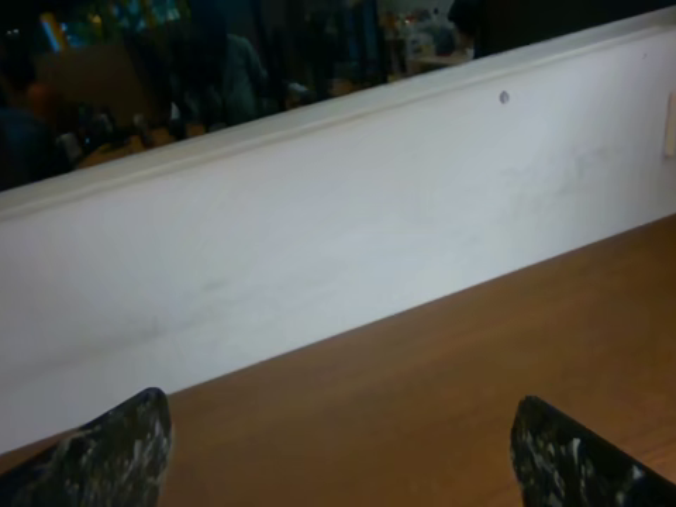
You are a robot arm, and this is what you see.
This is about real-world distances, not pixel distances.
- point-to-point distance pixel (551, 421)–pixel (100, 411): 844 mm
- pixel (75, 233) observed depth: 642 mm
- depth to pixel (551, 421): 81 mm
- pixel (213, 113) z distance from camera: 663 mm
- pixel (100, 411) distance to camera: 767 mm
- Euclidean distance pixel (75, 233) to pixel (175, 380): 296 mm
